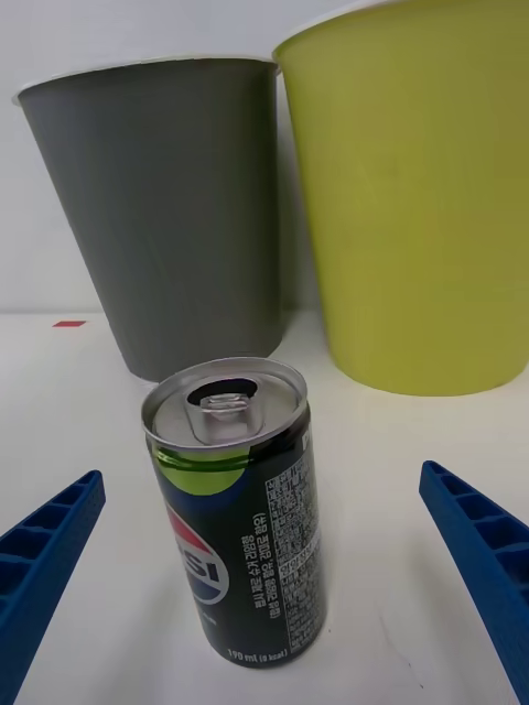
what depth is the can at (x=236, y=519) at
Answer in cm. 12.4 cm
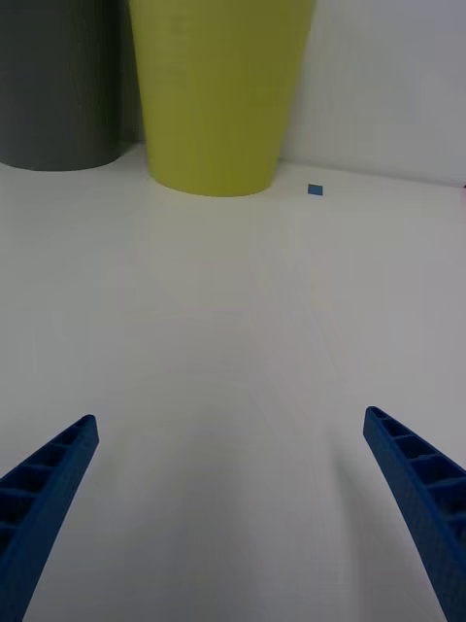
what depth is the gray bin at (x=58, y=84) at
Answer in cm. 39.4 cm
